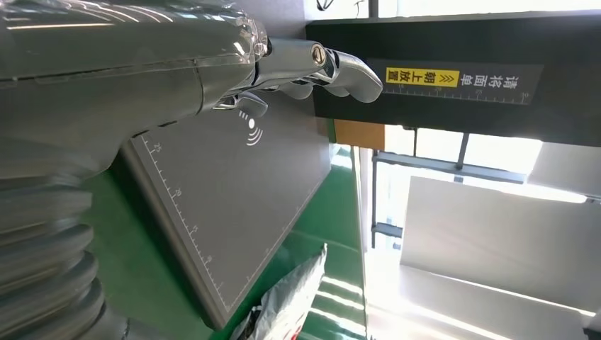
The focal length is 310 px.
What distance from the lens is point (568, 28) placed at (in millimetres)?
288

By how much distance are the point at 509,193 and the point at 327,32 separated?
265.6cm

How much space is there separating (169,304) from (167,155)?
171 millimetres

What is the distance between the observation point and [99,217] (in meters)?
0.238

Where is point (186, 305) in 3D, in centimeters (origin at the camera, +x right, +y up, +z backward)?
(-12.8, -15.4, -33.9)

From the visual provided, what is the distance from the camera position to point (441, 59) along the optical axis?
35.4cm

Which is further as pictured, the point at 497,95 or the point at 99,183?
the point at 497,95

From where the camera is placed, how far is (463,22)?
0.326 meters

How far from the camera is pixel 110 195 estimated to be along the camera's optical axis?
0.791 feet

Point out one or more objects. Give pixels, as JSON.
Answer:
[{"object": "plate", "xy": [233, 197]}]

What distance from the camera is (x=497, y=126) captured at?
0.363m

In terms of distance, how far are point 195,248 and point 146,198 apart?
0.252 feet

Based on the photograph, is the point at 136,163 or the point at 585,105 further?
the point at 585,105

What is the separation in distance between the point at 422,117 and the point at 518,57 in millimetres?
119

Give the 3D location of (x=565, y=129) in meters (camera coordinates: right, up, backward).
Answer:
(0.291, 0.042, -0.333)

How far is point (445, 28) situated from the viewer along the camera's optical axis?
33.7 cm

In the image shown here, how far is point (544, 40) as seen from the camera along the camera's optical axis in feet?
0.988
